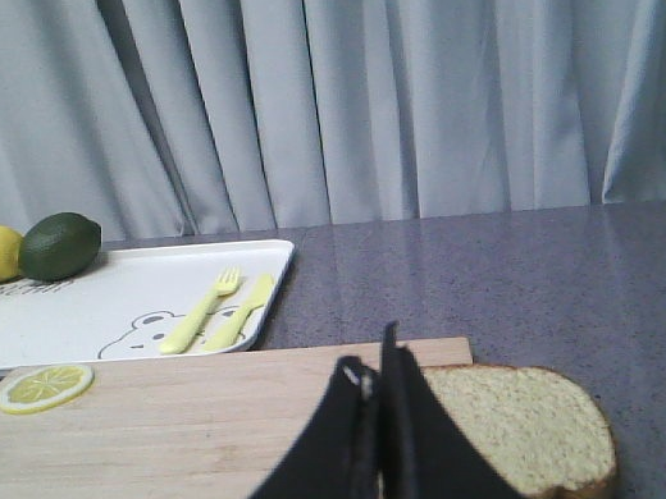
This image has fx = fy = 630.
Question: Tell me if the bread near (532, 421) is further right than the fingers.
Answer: yes

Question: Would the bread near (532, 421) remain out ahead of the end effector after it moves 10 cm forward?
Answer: yes

